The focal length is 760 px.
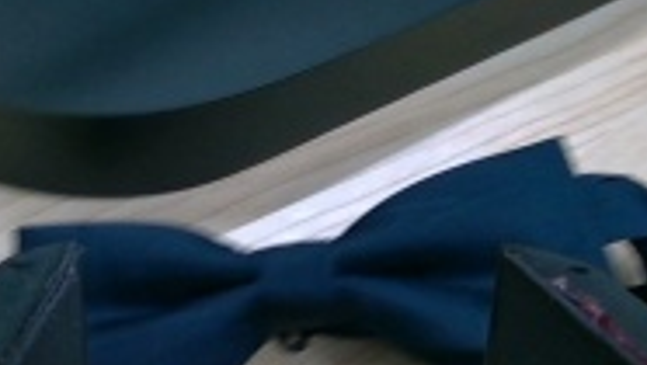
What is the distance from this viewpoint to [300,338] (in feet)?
0.537

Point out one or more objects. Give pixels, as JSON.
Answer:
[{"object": "bow tie", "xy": [349, 279]}]

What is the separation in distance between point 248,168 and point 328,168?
0.80 inches

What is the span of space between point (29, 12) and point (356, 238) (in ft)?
0.392

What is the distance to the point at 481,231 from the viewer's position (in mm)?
149

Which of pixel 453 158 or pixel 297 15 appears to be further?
pixel 297 15

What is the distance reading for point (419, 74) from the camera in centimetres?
20.9

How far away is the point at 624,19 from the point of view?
0.251m

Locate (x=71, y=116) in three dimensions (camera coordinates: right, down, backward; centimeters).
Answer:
(-5.3, -1.4, -15.4)

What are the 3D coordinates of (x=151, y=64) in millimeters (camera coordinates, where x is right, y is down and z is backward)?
(-47, -32, -204)

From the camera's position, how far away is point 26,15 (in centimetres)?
20.8

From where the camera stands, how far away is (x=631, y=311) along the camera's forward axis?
0.081 meters

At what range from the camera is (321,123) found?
19.6 centimetres

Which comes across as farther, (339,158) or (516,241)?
(339,158)

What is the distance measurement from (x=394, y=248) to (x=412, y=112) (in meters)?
0.067

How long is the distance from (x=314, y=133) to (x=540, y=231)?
69 mm

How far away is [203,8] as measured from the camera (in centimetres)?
22.1

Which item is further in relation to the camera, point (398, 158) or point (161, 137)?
point (398, 158)
